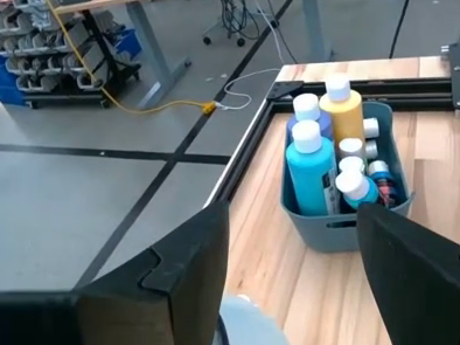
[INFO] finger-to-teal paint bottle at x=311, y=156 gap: 27.2 centimeters
